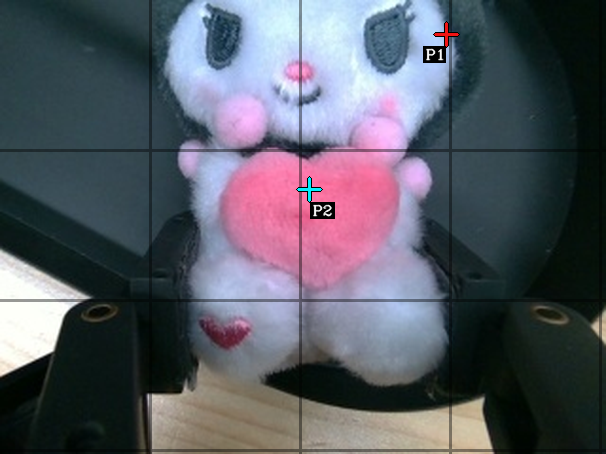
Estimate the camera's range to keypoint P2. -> ~2.7 in.
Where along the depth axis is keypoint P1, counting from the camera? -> ~2.9 in.
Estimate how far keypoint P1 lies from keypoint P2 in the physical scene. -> ~1.4 in.
